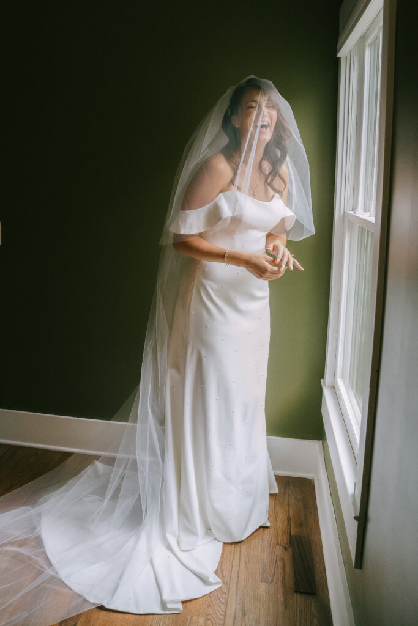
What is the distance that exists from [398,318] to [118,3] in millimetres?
2095

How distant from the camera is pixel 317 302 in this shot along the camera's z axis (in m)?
2.69

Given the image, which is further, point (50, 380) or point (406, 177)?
point (50, 380)

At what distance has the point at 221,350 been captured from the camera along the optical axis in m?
2.22

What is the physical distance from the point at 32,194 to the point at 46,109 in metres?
0.41

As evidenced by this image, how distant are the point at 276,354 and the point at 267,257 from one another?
78cm

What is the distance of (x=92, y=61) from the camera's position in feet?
8.60

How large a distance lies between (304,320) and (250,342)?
0.54 meters

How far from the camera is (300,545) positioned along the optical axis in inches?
91.1

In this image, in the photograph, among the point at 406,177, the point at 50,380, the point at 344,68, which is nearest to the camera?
the point at 406,177

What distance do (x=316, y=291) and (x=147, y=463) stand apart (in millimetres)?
1113

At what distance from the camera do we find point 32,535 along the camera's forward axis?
2271mm

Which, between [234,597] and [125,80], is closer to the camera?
[234,597]

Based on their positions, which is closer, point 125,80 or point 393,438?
point 393,438

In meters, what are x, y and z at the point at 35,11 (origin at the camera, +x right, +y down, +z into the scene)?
(-0.80, -1.39, 2.62)

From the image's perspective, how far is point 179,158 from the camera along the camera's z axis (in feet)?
8.69

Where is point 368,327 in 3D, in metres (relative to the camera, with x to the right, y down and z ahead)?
(0.42, 0.04, 1.50)

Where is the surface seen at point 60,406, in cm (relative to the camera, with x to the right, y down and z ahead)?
(-79, 50, 301)

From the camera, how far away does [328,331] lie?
266 centimetres

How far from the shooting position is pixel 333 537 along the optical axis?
6.89ft

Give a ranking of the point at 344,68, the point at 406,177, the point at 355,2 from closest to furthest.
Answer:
1. the point at 406,177
2. the point at 355,2
3. the point at 344,68

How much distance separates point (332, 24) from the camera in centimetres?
242

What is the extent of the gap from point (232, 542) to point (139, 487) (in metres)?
0.45
